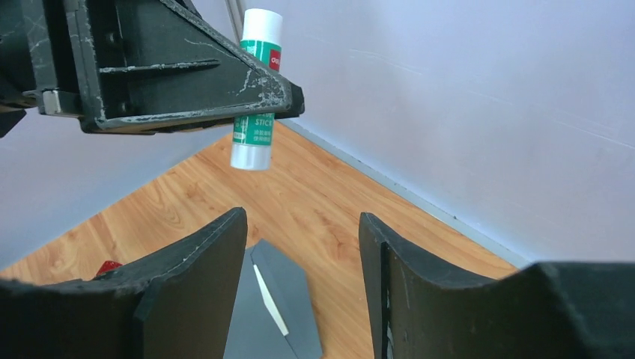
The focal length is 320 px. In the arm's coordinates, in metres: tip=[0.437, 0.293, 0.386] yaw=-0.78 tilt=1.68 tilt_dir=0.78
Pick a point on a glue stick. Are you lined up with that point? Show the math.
Glue stick: at (263, 22)
Where the gripper would land if lowered vertically: below the picture
Error right in the picture ≈ -0.011 m
Error up in the picture ≈ 0.058 m
Picture right, in the arm's axes = (cos(yaw), sin(yaw)) = (cos(-0.78), sin(-0.78)) = (0.711, -0.703)
Picture up, in the arm's axes = (-sin(yaw), cos(yaw)) = (0.703, 0.711)
Move = error right * picture right + error up * picture up = -0.011 * (0.711, -0.703) + 0.058 * (0.703, 0.711) = (0.033, 0.049) m
New position = tip + move = (0.437, 0.293) + (0.033, 0.049) = (0.470, 0.342) m
Distance to move = sqrt(0.033^2 + 0.049^2) = 0.059 m
Lined up (within 0.02 m)? 0.059 >= 0.02, so no
